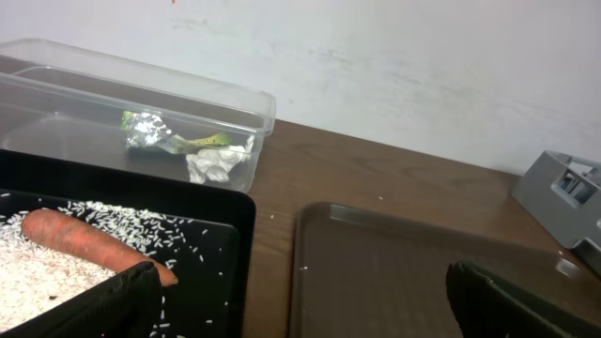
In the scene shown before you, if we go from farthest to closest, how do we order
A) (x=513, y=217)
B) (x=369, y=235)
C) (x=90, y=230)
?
(x=513, y=217), (x=369, y=235), (x=90, y=230)

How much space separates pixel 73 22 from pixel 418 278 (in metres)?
0.669

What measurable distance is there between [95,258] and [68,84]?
11.74 inches

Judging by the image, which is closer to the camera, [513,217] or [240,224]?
[240,224]

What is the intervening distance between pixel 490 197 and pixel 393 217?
273 mm

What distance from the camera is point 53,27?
524mm

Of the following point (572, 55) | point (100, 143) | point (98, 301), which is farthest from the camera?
point (572, 55)

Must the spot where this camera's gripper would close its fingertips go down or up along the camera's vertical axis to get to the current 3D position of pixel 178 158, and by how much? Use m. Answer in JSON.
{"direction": "up", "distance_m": 0.047}

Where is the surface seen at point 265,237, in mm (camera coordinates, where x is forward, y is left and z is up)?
(338, 42, -75)

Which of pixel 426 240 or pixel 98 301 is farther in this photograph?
pixel 426 240

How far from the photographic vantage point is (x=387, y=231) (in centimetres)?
40.0

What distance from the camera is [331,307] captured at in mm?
281

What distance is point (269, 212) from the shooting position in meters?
0.374

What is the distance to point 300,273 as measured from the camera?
0.303m

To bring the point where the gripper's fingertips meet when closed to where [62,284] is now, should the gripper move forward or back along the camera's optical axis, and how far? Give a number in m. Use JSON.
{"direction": "forward", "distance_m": 0.137}

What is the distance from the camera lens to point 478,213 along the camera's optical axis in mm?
505

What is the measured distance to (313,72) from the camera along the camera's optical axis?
0.570m

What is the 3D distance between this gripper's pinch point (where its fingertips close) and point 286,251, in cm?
24.0

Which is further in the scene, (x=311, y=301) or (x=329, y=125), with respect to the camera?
(x=329, y=125)

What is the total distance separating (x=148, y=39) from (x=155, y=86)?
160mm

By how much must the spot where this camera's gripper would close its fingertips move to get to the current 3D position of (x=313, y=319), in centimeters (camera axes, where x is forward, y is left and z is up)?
(17.1, -1.0, -9.8)

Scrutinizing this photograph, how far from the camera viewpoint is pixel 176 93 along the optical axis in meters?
0.440

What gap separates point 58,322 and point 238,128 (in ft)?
0.882

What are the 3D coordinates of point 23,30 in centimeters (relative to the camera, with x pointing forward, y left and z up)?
(52.5, 48.4, 24.2)

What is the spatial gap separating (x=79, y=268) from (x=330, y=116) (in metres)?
0.477

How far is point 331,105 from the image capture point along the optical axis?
0.604 meters

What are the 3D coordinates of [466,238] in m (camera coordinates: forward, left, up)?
(0.424, -0.229, -0.097)
